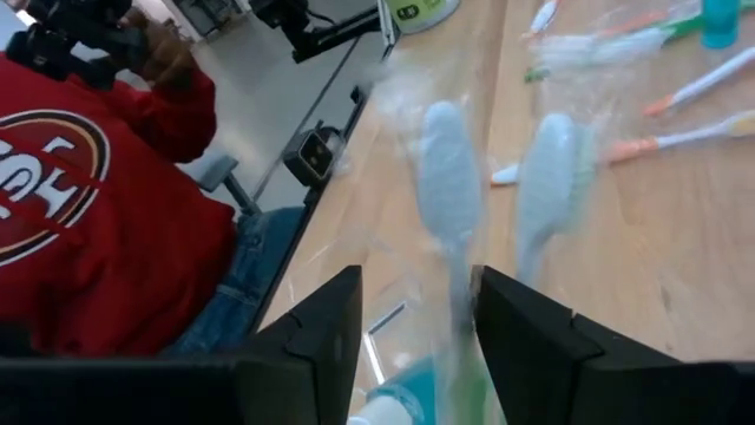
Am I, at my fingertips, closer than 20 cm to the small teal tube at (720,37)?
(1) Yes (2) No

(2)

